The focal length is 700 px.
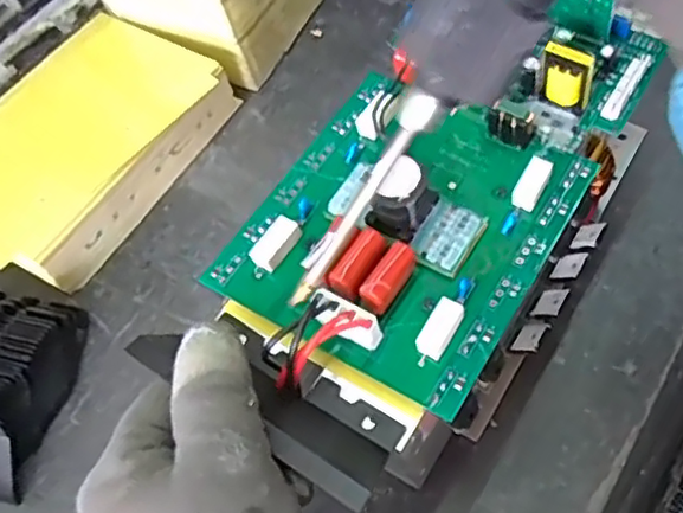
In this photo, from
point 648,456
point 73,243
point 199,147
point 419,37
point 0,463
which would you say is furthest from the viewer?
point 199,147

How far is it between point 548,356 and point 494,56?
0.241 meters

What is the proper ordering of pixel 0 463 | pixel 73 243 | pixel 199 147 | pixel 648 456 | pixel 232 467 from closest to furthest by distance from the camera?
pixel 232 467 < pixel 648 456 < pixel 0 463 < pixel 73 243 < pixel 199 147

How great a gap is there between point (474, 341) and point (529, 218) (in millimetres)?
64

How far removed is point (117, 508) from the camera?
0.238 m

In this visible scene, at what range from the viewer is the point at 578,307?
0.378 meters

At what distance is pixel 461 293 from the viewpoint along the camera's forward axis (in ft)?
0.930

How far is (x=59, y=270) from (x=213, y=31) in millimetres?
180

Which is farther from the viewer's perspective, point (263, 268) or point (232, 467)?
point (263, 268)

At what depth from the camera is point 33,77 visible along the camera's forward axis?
470 mm

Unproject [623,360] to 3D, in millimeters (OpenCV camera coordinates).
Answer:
(151, 56, 355)

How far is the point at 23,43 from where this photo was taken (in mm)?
572

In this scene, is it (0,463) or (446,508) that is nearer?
(446,508)

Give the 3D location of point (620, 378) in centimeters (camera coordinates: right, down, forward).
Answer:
(14.8, 6.5, 35.2)

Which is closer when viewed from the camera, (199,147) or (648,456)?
(648,456)

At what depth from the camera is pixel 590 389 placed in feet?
1.158

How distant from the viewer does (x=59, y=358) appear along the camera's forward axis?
40.7cm

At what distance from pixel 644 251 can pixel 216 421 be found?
0.865 feet

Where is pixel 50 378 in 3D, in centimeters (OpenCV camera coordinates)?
(-15.3, 6.5, 40.1)

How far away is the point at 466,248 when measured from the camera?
0.291 meters

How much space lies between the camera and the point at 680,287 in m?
0.368

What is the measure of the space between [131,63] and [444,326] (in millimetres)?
301
